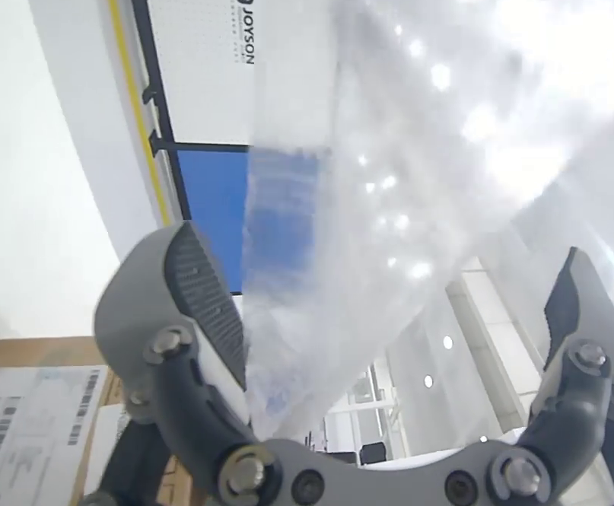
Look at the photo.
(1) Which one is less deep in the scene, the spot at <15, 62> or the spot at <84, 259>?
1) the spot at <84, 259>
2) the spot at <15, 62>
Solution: 2) the spot at <15, 62>
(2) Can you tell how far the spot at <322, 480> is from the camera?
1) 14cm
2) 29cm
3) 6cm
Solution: 3) 6cm
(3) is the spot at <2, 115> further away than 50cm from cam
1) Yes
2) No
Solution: 2) No
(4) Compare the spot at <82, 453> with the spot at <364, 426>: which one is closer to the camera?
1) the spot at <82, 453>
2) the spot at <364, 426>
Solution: 1) the spot at <82, 453>
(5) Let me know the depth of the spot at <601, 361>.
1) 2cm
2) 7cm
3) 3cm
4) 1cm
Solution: 2) 7cm
